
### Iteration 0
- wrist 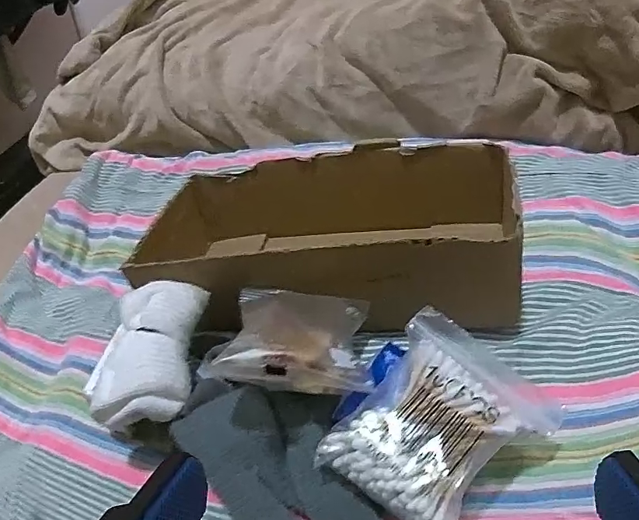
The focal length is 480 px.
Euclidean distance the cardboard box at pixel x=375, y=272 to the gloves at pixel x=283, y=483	12.0 cm
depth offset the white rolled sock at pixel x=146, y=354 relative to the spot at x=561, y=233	-8.3 cm
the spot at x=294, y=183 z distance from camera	37.8 cm

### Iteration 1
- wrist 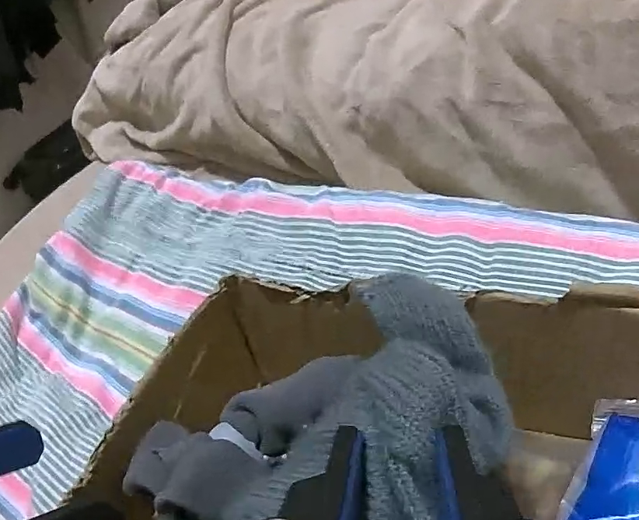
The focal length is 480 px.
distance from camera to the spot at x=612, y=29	21.3 cm
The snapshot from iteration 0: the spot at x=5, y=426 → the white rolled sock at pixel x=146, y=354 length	22.4 cm
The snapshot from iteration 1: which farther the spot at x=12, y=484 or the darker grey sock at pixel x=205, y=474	the spot at x=12, y=484
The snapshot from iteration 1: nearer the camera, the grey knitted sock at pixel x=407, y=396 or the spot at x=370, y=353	the grey knitted sock at pixel x=407, y=396
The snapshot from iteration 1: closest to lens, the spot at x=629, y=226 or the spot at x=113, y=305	the spot at x=629, y=226
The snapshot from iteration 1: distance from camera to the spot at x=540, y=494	15.1 cm
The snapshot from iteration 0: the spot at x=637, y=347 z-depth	23.4 cm
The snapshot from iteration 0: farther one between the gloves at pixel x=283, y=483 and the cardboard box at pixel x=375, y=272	the cardboard box
